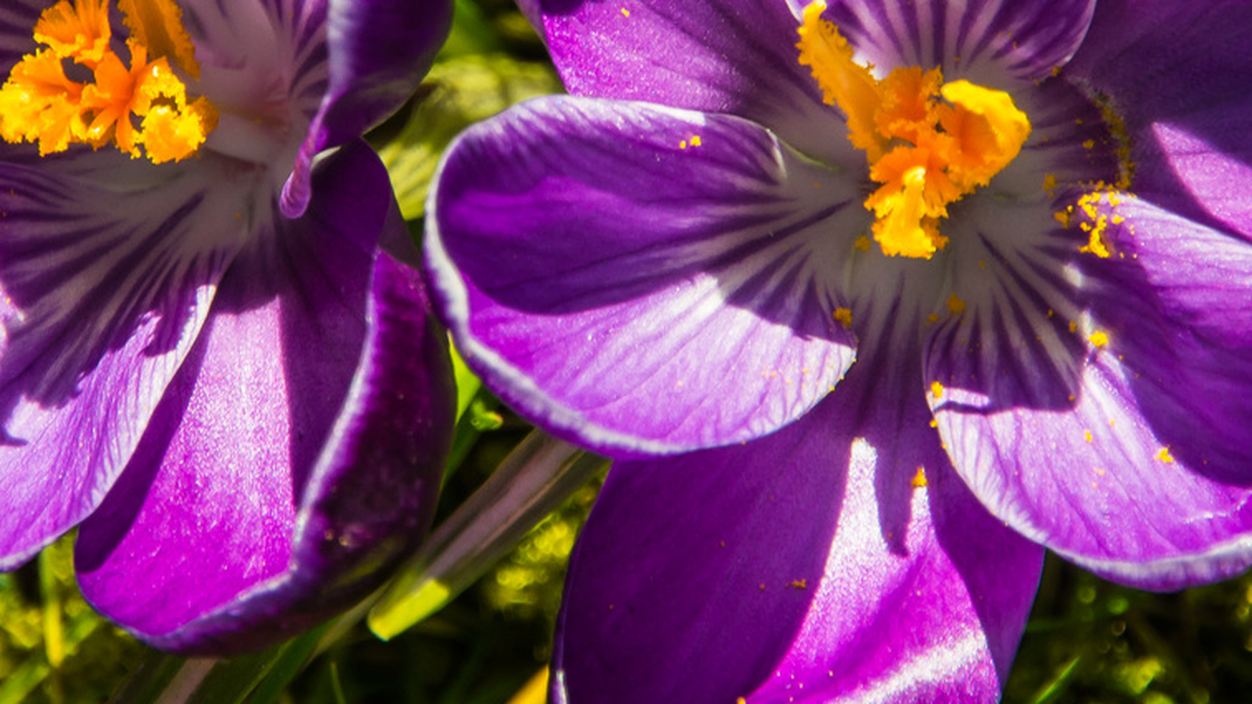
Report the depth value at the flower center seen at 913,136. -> Roughly 14.3cm.
